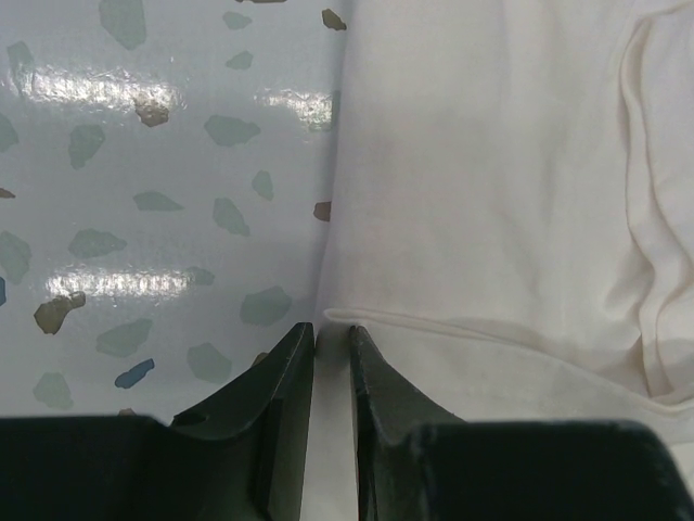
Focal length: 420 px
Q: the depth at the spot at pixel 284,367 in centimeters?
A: Depth: 10 centimetres.
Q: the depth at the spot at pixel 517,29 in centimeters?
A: Depth: 15 centimetres.
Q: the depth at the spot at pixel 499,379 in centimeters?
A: Depth: 18 centimetres.
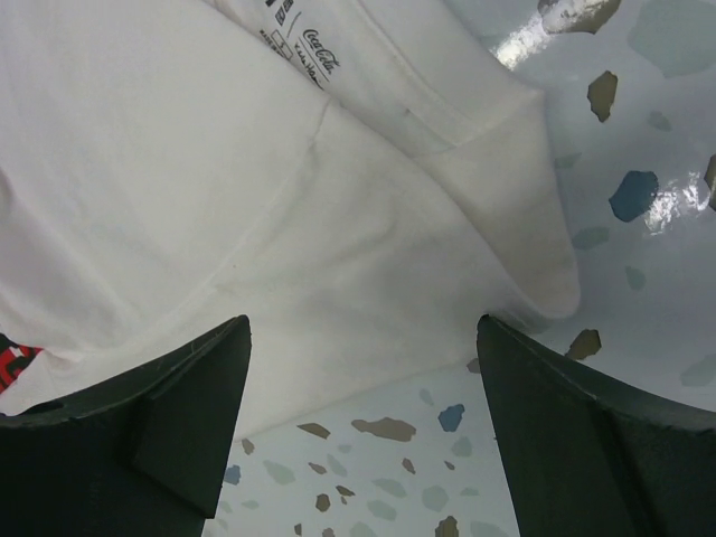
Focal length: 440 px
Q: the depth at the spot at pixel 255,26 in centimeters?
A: Depth: 16 centimetres.
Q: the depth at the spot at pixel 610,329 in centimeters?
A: Depth: 15 centimetres.
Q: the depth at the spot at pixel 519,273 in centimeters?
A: Depth: 15 centimetres.
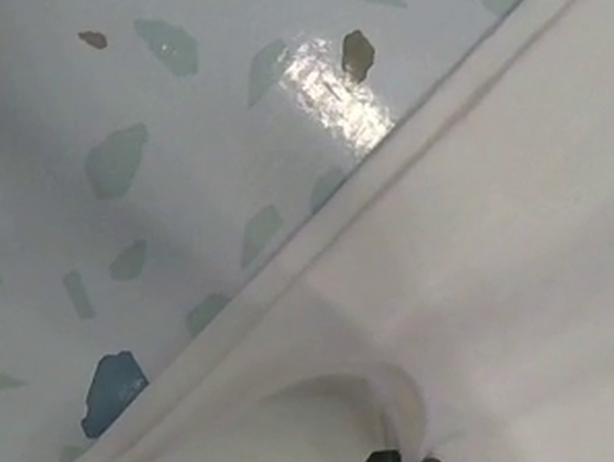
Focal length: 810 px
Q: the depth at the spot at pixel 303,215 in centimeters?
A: Depth: 19 centimetres.
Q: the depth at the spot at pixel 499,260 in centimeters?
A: Depth: 19 centimetres.
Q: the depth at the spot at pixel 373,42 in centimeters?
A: Depth: 18 centimetres.
